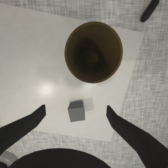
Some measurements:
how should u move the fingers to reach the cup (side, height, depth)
right by 3.8 cm / up by 10.3 cm / forward by 10.6 cm
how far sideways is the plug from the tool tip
right by 15.8 cm
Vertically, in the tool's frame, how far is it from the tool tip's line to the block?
down by 4.6 cm
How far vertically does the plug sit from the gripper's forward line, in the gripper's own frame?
up by 18.7 cm
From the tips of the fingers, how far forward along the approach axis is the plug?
9.3 cm
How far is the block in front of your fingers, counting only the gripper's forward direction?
7.2 cm
